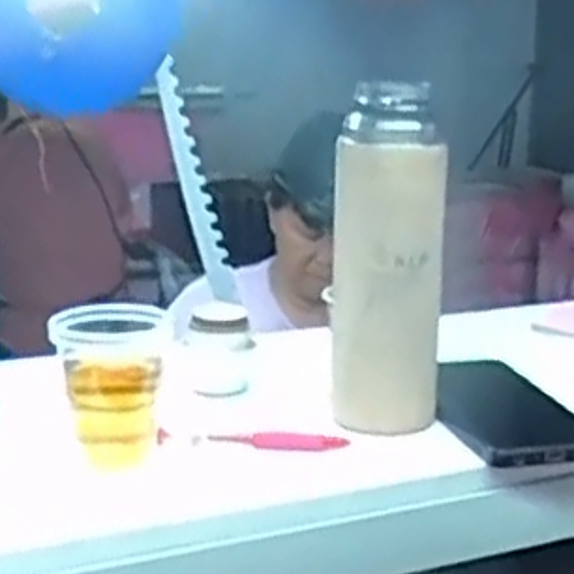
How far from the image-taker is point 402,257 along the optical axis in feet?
2.198

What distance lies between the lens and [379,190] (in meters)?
0.654

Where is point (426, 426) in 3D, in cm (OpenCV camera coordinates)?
(8.6, 8.6, 70.3)

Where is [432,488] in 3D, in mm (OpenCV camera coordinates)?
(82, 113, 640)

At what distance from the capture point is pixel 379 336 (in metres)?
0.689

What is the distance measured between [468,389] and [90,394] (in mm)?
269

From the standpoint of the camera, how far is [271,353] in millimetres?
786

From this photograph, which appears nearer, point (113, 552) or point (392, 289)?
point (113, 552)

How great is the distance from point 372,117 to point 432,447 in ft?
0.668

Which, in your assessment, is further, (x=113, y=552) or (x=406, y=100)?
(x=406, y=100)

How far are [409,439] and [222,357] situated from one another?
0.152 metres

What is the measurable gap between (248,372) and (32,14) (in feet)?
1.386

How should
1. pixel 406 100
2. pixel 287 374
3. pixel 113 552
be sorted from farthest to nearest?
1. pixel 287 374
2. pixel 406 100
3. pixel 113 552

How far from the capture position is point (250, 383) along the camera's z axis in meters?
0.780

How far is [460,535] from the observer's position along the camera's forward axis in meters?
0.655

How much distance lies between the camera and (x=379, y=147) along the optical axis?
25.86 inches

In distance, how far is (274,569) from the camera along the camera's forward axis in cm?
62.2

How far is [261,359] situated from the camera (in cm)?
78.1

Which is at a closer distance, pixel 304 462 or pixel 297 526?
pixel 297 526

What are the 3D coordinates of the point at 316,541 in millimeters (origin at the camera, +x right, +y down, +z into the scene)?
(16, 139, 625)

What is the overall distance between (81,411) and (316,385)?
0.660 ft

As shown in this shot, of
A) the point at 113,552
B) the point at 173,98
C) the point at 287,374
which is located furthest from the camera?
the point at 173,98

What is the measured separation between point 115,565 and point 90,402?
0.306ft
